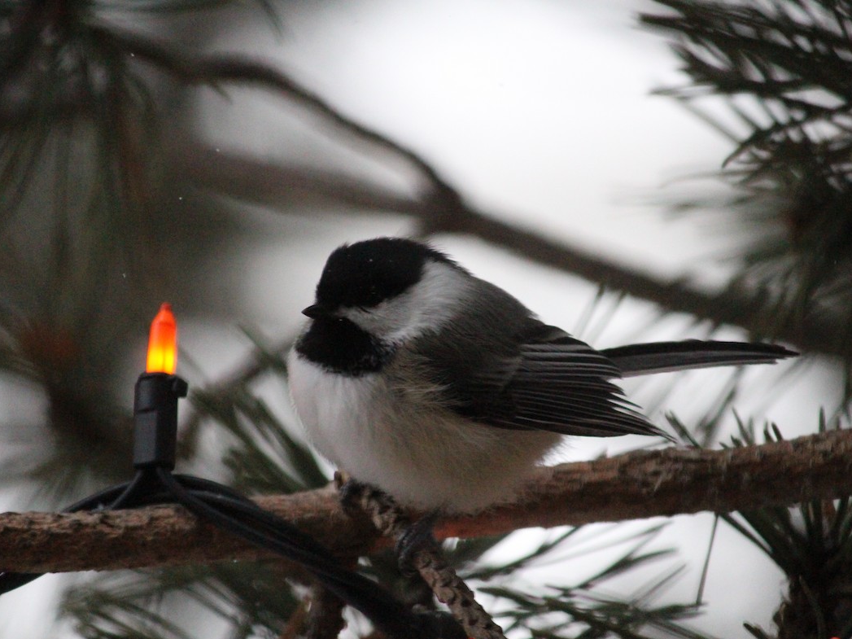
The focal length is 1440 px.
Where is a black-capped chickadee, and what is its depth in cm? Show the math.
Pixel: (459, 378)
Edge pixels: (287, 362), (791, 354)
Size in pixels = sqrt((791 - 287)^2 + (362 - 354)^2) = 504 px
True size ≈ 11.5 cm
Distance from the camera = focal length * true size / size in pixels = 1440 * 11.5 / 504 = 32.9 cm
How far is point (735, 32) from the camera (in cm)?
29.1
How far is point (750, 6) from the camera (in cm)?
29.4
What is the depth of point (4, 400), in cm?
36.6
